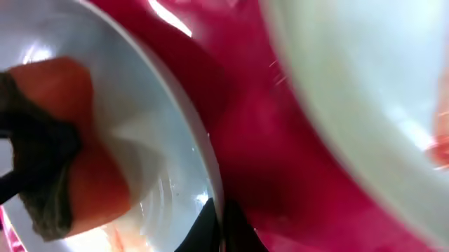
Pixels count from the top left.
Find the left/right offset of the plate at 153,135 relative to the tips of the gripper. Report lengths in centimetres. Use signs: + is right.
Answer: -3.1
Quick check: fingertips to the plate at 153,135, along the approach axis, how far (centimetres)?
Answer: 1.8
